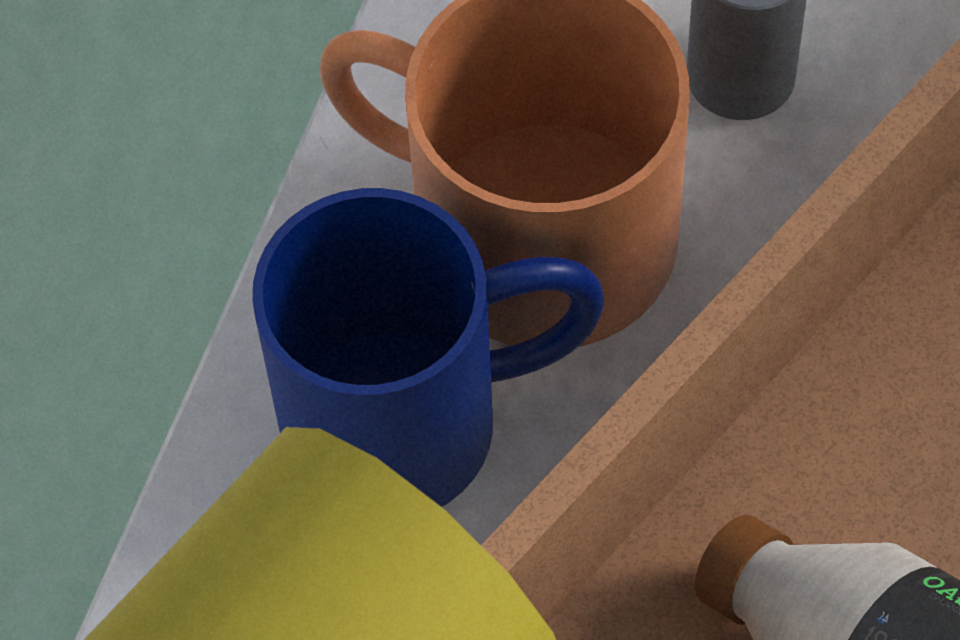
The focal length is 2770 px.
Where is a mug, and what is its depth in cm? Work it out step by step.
Pixel: (540, 140)
Edge pixels: (449, 212), (658, 17)
Size in the image = sqrt((658 - 449)^2 + (212 - 17)^2) = 286 px
Physical size: about 8.7 cm
Depth = focal length * physical size / size in the image = 2770 * 8.7 / 286 = 84.3 cm
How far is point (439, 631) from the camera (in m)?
0.478
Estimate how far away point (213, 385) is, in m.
0.881
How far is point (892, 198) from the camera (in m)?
0.852
